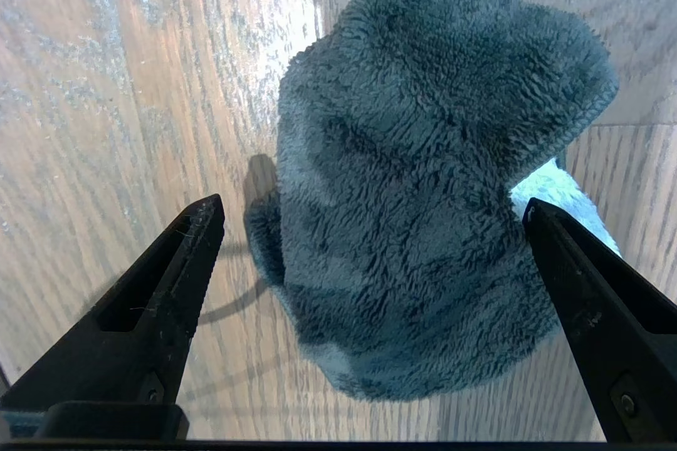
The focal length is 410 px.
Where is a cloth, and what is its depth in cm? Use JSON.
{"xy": [416, 207], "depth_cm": 12.3}
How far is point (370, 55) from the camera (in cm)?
10.7
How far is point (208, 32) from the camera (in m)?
0.146
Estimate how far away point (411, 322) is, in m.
0.144
